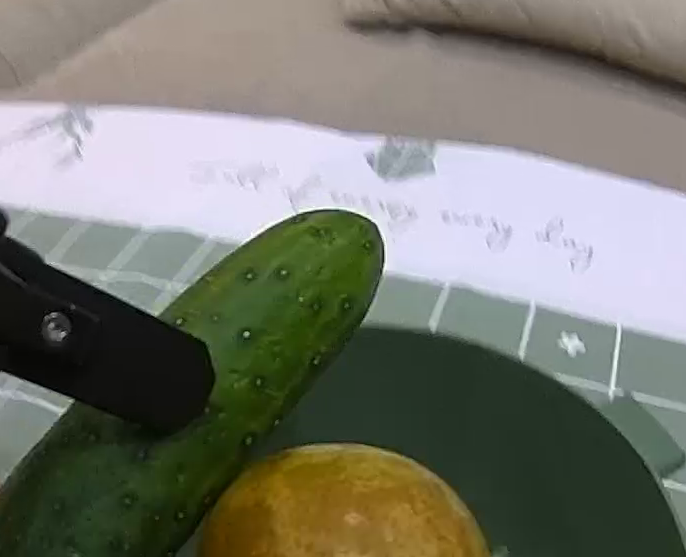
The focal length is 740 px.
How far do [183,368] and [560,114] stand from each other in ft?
1.607

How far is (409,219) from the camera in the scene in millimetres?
452

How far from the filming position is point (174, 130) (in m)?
0.560

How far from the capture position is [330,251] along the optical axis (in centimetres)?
17.2

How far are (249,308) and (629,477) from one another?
0.420ft

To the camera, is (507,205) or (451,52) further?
(451,52)

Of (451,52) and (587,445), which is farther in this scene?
(451,52)

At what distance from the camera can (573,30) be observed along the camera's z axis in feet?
1.932

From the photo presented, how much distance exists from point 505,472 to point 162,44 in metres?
0.597

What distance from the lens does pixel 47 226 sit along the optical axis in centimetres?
46.8

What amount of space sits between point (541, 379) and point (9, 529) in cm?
17.2

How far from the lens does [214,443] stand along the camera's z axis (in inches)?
5.60

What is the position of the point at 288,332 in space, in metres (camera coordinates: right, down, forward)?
(-0.012, 0.011, 0.159)

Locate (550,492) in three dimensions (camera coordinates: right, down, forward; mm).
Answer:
(70, 70, 237)

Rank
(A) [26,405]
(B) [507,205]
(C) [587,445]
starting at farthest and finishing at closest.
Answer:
(B) [507,205] → (A) [26,405] → (C) [587,445]

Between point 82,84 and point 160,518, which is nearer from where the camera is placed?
point 160,518

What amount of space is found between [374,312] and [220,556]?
0.275 m

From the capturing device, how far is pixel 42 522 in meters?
0.125

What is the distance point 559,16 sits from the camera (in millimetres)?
589

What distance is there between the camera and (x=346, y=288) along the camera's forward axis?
0.560 ft

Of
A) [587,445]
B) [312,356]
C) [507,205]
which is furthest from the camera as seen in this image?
[507,205]

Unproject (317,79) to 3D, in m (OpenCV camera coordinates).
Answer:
(-0.021, -0.167, 0.610)

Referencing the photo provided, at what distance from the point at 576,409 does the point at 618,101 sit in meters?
0.416
